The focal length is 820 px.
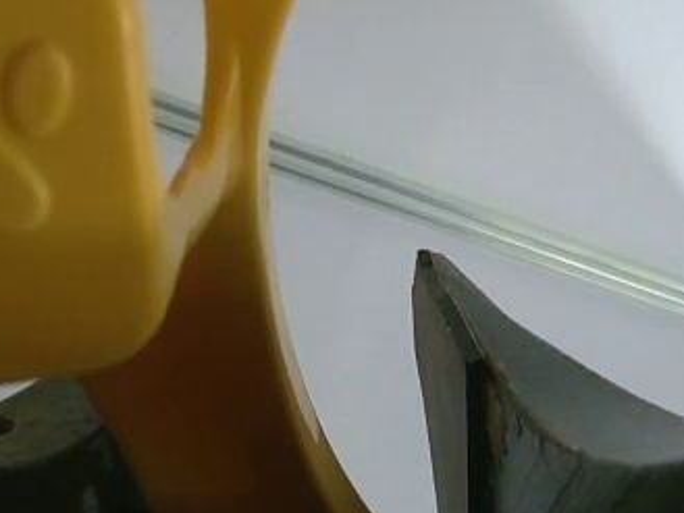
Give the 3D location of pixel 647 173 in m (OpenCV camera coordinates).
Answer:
(0.286, -0.079, 0.759)

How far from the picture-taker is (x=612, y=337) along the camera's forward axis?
0.866 meters

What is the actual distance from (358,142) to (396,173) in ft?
0.194

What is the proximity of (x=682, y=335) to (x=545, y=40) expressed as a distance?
0.412 metres

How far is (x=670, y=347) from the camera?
0.881m

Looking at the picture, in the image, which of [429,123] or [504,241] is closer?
[429,123]

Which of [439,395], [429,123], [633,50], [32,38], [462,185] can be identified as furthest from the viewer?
[462,185]

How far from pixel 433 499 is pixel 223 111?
0.714 metres

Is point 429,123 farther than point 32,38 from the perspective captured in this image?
Yes

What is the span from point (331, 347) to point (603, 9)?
14.97 inches

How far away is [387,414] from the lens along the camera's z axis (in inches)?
29.85

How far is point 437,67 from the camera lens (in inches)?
27.46

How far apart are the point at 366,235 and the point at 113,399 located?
0.756m

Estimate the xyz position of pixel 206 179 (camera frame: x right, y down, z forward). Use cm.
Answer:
(-1.1, -0.6, 6.6)

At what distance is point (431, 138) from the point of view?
2.570 feet

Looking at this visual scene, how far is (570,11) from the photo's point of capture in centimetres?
61.2

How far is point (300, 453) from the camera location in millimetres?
82

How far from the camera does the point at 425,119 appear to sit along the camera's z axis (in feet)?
2.504

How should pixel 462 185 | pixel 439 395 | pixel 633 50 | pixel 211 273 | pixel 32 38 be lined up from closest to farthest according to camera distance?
pixel 32 38, pixel 211 273, pixel 439 395, pixel 633 50, pixel 462 185

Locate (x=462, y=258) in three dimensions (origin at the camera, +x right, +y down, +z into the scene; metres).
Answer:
(0.125, 0.000, 0.854)

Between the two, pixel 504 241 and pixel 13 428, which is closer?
pixel 13 428

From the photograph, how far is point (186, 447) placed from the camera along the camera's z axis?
79 millimetres

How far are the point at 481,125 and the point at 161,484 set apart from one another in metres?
0.702
